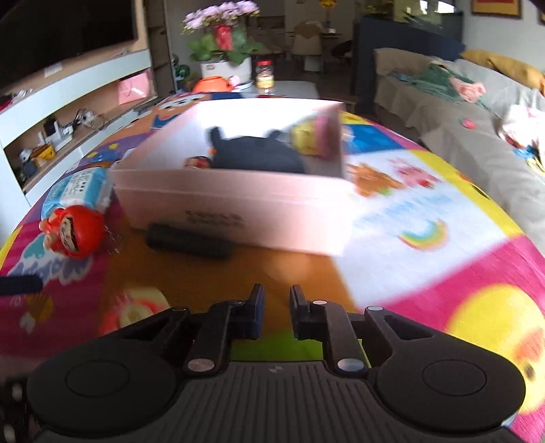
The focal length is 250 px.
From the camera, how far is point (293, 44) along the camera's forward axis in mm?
3001

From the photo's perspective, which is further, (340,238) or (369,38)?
(369,38)

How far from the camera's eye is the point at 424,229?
0.207 metres

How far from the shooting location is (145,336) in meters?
0.074

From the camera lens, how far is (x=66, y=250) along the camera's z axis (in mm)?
183

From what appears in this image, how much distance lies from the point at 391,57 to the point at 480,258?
1898 millimetres

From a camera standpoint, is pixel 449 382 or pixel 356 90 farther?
pixel 356 90

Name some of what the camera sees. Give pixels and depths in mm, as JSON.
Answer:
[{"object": "yellow-pink toy", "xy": [313, 140], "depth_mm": 280}, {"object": "flower pot", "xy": [225, 65], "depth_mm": 1000}, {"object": "sofa", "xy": [477, 112], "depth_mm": 857}, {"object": "pink open box", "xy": [232, 201], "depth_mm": 181}, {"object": "jar", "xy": [264, 77], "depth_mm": 1097}, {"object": "black plush", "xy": [259, 153], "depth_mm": 187}]

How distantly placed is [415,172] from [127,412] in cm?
33.3

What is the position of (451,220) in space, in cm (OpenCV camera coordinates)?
(17.4, -1.0, 21.0)

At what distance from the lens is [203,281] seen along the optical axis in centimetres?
18.3

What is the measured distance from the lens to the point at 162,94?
7.524 feet

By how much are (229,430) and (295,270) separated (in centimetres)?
15.6

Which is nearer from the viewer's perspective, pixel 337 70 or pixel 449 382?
pixel 449 382

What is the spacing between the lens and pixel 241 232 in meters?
0.200

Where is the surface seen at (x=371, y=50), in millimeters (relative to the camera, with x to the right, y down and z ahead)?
(754, -1423, 1543)

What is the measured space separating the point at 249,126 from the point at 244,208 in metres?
0.188

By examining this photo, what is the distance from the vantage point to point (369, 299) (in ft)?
0.545
